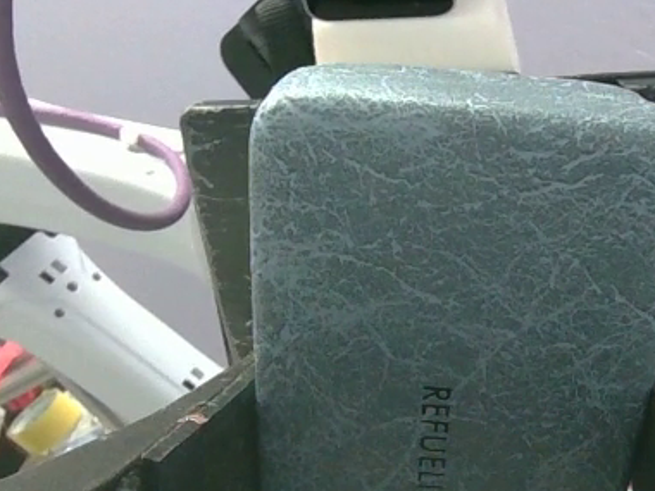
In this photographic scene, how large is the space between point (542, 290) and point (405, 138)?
30 mm

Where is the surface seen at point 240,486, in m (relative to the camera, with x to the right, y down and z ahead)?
(-0.014, 0.040, 0.126)

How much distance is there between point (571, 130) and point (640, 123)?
0.010 m

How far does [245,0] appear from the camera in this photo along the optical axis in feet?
2.200

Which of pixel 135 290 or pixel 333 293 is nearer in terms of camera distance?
pixel 333 293

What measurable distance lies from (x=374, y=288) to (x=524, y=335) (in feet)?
0.079

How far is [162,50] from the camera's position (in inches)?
27.30

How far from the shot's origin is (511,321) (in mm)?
111

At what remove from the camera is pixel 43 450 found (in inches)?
44.05

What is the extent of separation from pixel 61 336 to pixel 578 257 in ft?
1.380

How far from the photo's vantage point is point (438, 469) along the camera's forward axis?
0.396 feet

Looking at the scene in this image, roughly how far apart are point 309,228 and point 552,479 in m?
0.057

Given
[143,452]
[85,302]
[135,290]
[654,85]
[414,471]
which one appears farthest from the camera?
[135,290]

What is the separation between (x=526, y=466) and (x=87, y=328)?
40.1cm

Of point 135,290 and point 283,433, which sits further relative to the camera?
point 135,290

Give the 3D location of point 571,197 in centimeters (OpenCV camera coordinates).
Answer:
(3.5, -0.7, 10.4)

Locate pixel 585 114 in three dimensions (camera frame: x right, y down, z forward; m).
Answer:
(0.036, -0.019, 0.101)

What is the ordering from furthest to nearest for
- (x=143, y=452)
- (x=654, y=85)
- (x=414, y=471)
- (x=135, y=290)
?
1. (x=135, y=290)
2. (x=654, y=85)
3. (x=414, y=471)
4. (x=143, y=452)

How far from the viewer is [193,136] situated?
20.5 centimetres

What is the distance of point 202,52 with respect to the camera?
2.270ft

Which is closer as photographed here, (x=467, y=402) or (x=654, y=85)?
(x=467, y=402)

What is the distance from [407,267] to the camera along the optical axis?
0.364 feet

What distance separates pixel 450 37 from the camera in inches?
8.39
